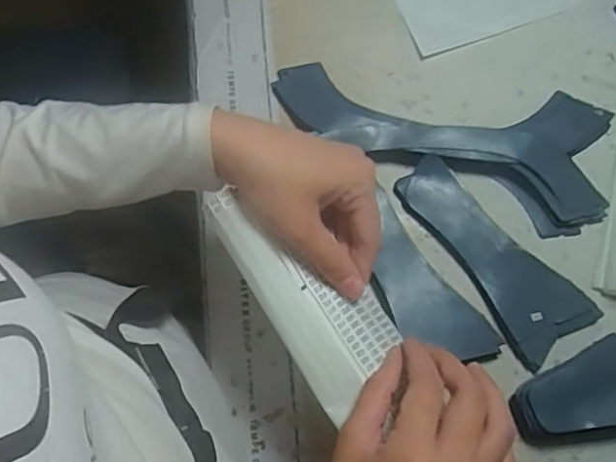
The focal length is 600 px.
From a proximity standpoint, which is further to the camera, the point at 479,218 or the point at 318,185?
the point at 479,218

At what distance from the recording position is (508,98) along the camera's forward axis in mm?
503

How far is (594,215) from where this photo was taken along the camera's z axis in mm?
469

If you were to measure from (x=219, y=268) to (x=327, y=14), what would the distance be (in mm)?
236

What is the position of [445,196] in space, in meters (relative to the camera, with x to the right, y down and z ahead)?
(0.106, -0.027, 0.465)

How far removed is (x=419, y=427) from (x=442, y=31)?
34.9 cm

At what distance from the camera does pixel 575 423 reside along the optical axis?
1.354ft

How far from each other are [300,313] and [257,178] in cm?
8.3

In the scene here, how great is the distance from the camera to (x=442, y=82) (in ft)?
1.652

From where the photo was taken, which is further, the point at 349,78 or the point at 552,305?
the point at 349,78

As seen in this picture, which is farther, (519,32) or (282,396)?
(519,32)

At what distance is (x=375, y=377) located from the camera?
0.334 meters

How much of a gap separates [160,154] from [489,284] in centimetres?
27.1

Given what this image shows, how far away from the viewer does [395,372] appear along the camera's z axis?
331 millimetres

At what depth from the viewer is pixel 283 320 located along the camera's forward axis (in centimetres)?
34.4

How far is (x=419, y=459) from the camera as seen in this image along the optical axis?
0.913 feet

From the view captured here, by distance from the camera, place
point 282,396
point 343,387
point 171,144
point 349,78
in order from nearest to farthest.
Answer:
point 171,144 → point 343,387 → point 282,396 → point 349,78

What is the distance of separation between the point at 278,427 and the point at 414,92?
0.288 m

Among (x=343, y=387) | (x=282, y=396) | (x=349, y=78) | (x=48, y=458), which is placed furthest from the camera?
(x=349, y=78)

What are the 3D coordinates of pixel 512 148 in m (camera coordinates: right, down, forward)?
(0.155, -0.063, 0.464)

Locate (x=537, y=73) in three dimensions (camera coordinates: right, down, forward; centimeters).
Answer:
(19.1, -13.1, 50.8)

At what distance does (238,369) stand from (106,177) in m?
0.188

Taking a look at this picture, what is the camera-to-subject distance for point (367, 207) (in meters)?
0.333
